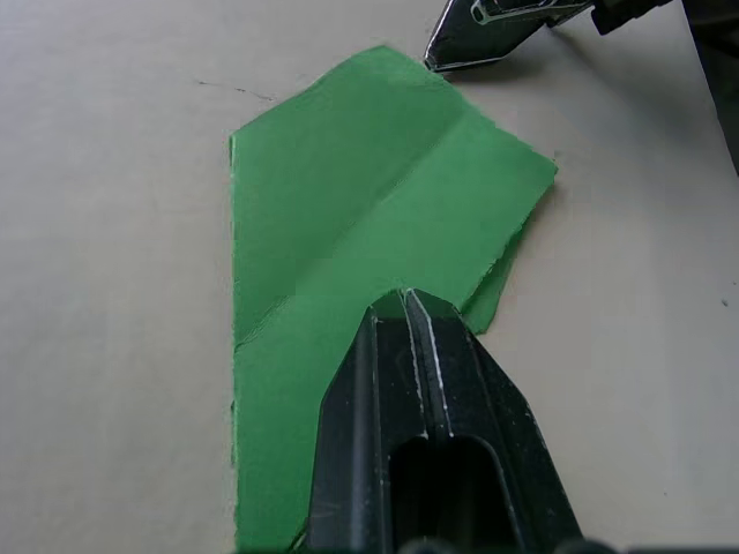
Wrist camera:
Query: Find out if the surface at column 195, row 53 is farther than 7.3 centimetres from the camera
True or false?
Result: True
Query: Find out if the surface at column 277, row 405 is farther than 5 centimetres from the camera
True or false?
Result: True
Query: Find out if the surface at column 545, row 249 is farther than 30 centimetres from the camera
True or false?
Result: False
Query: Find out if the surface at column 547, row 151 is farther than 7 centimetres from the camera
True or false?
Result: True
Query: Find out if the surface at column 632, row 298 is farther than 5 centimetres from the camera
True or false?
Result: True
